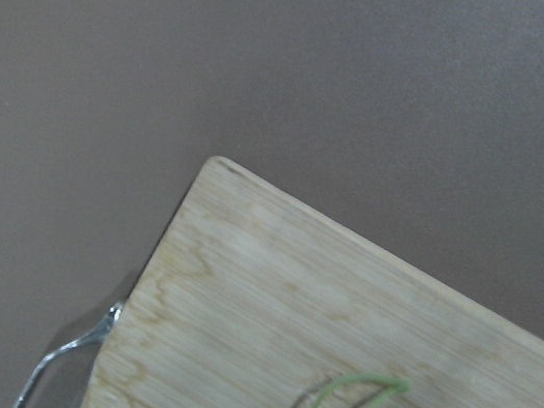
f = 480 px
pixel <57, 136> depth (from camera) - 17.6 centimeters
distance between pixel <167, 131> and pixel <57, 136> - 4.2 centimeters
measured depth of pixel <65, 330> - 18.0 centimeters
